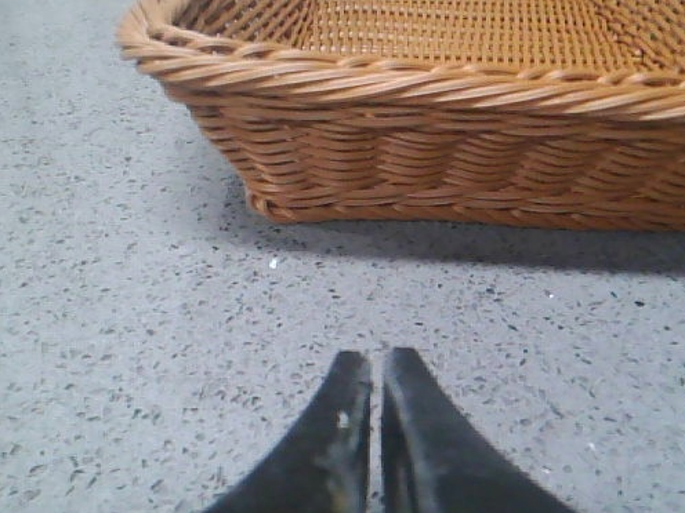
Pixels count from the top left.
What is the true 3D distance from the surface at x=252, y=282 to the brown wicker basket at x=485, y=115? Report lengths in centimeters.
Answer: 8.8 cm
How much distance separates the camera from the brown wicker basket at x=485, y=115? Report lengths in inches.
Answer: 7.2 in
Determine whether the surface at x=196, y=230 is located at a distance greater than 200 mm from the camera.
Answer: yes
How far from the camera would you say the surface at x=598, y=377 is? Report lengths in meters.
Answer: 0.184 m
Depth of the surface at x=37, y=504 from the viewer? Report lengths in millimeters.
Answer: 154 mm
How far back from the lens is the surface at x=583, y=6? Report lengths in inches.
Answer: 16.1 in
